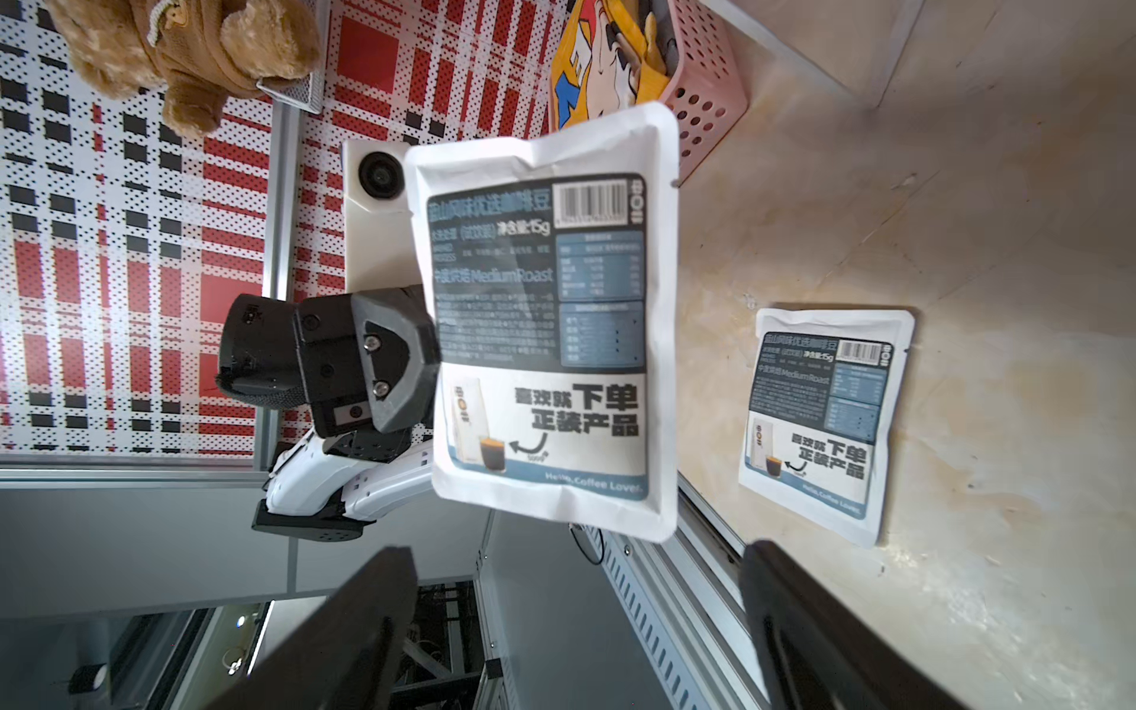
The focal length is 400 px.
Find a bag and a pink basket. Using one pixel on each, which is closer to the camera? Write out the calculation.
Bag: pixel (546, 220), depth: about 11.9 cm
Pink basket: pixel (704, 94), depth: about 32.9 cm
Depths: 11.9 < 32.9
Closer to the camera: bag
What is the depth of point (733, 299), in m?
0.334
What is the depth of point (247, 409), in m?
0.655
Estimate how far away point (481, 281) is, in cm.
13.3
